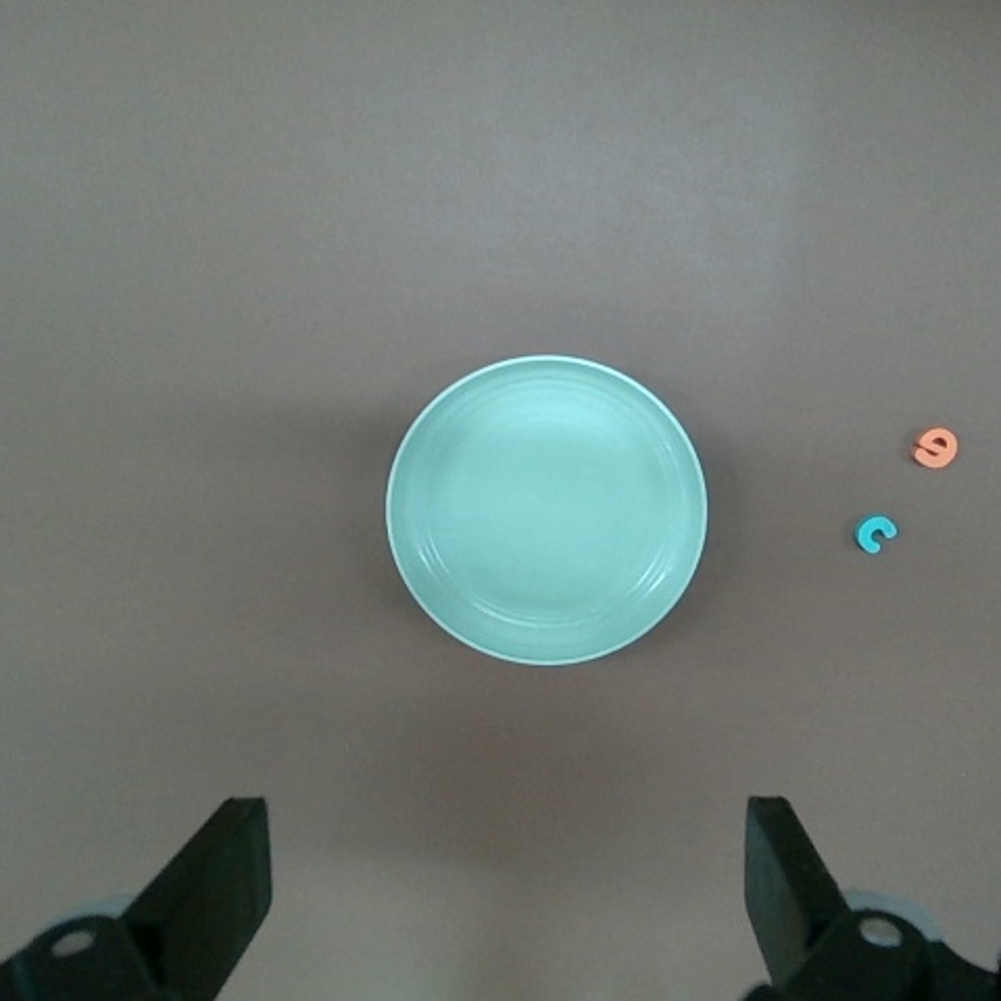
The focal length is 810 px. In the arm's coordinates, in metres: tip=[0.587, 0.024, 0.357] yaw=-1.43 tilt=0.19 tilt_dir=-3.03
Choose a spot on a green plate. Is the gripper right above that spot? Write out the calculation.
Green plate: pixel (547, 495)
Where the gripper would land: (547, 449)
Offset right in the picture ~ -0.001 m
Offset up in the picture ~ -0.029 m
Picture right, in the arm's axes = (cos(yaw), sin(yaw)) = (cos(-1.43), sin(-1.43)) = (0.140, -0.990)
Picture up, in the arm's axes = (-sin(yaw), cos(yaw)) = (0.990, 0.140)
Move = offset right * picture right + offset up * picture up = -0.001 * (0.140, -0.990) + (-0.029) * (0.990, 0.140) = (-0.029, -0.003) m
Goal = tip + move = (0.587, 0.024) + (-0.029, -0.003) = (0.558, 0.021) m
Length of the move = sqrt((-0.029)**2 + (-0.003)**2) = 0.029 m
Lined up (within 0.02 m)? 0.029 >= 0.02, so no
